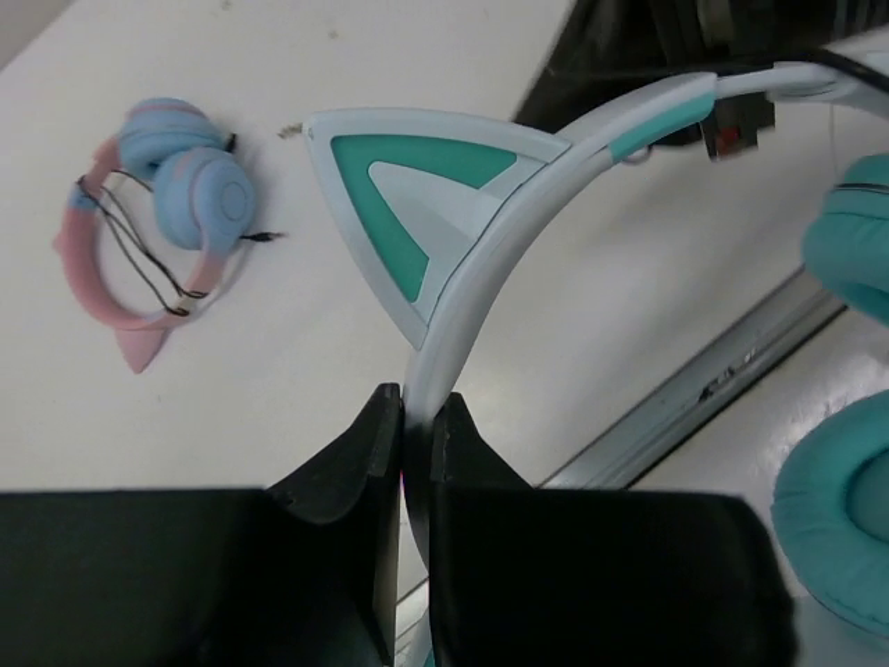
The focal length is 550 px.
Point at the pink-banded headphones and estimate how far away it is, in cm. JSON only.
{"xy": [168, 146], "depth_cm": 45.3}
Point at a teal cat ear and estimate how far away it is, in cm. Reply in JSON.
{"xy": [414, 181], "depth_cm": 11.3}
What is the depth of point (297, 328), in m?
0.479
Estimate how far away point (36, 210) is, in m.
0.556
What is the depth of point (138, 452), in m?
0.493
